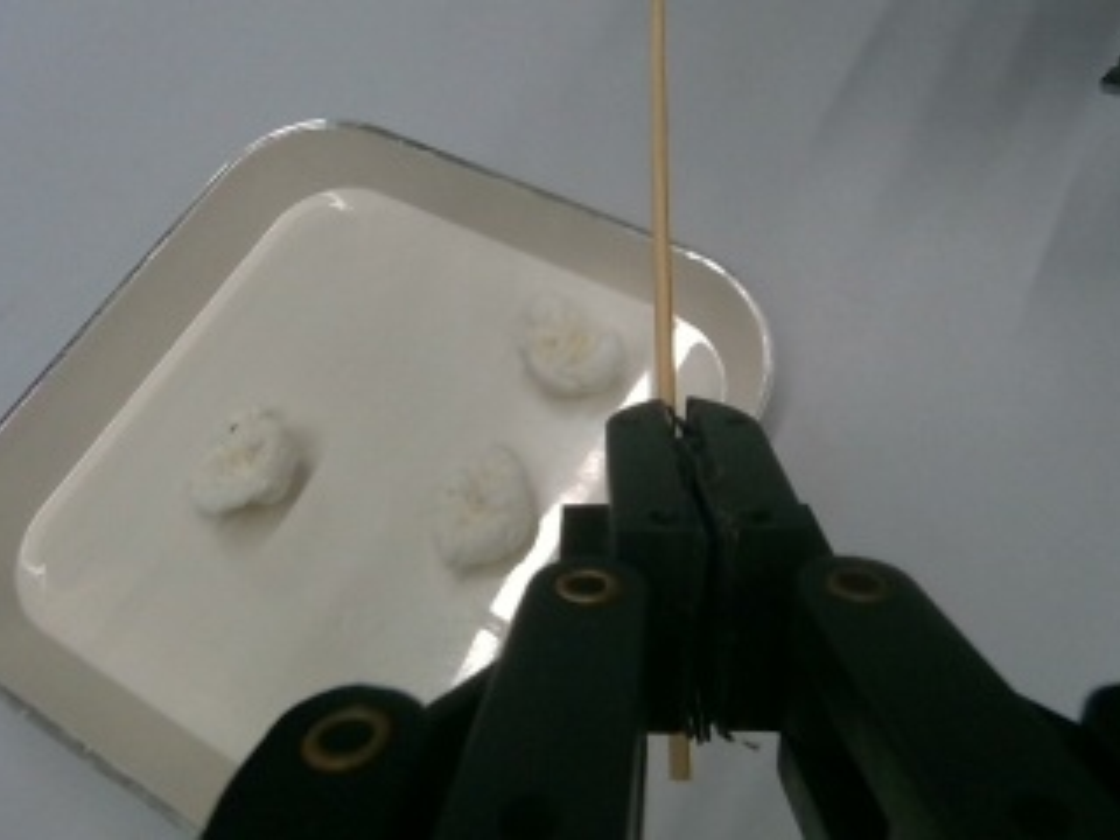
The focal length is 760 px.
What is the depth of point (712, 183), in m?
0.21
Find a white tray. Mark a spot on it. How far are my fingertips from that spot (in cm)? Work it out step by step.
Where the fingertips would meet: at (660, 471), depth ≈ 11.4 cm
White tray: at (334, 288), depth ≈ 19.9 cm
Forward = object depth - fingertip depth = 19.9 - 11.4 = 8.5 cm
Right of the fingertips ≈ -7.8 cm
Down from the fingertips ≈ -4.2 cm
Distance = sqrt(forward^2 + right^2 + down^2) = sqrt(8.5^2 + (-7.8)^2 + (-4.2)^2) = 12.3 cm
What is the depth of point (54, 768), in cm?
15.9
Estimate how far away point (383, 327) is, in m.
0.19
